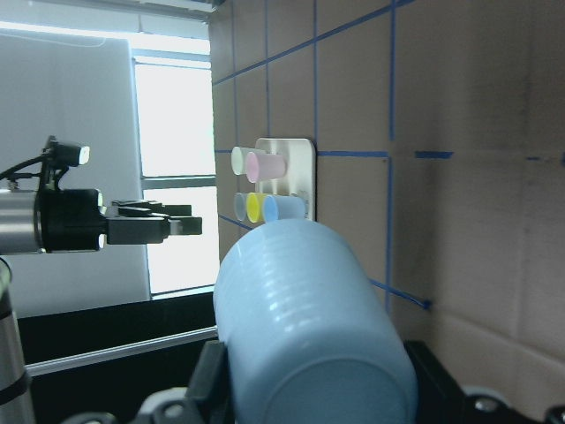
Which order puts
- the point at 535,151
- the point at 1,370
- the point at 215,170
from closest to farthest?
the point at 535,151, the point at 1,370, the point at 215,170

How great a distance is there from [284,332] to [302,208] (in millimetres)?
843

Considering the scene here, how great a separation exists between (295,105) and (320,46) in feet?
0.522

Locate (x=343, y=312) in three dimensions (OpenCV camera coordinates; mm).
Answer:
(17, 31, 124)

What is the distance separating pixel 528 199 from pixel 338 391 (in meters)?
0.470

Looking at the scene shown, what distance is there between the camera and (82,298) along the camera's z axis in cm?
241.2

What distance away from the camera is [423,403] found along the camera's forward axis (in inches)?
5.02

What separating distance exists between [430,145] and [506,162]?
0.127 meters

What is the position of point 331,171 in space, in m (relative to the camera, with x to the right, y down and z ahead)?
(0.092, -0.079, 0.862)

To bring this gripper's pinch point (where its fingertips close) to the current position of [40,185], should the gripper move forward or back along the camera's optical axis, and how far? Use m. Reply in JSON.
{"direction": "forward", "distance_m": 0.279}

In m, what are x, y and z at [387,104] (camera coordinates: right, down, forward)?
(0.169, -0.178, 0.696)

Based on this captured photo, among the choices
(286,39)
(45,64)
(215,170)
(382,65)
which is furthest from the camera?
(45,64)

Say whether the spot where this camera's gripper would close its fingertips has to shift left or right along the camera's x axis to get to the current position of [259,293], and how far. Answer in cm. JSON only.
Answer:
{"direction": "left", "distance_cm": 2.1}

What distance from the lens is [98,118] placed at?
2.255m

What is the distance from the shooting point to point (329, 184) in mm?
873

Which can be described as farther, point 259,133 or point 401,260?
point 259,133

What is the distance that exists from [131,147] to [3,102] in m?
0.644

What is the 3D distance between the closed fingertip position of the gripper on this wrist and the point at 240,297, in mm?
43

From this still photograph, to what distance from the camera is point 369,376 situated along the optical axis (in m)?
0.118

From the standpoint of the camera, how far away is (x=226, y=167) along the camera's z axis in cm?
144.3

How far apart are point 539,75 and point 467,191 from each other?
16.8 centimetres

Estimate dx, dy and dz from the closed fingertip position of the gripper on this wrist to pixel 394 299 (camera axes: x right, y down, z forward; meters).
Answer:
(0.177, 0.098, 0.561)

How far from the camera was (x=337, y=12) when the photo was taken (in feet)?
2.610

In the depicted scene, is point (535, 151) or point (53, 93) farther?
point (53, 93)

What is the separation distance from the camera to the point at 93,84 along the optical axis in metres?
2.207

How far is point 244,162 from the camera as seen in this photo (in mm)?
1086

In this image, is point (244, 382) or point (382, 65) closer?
point (244, 382)
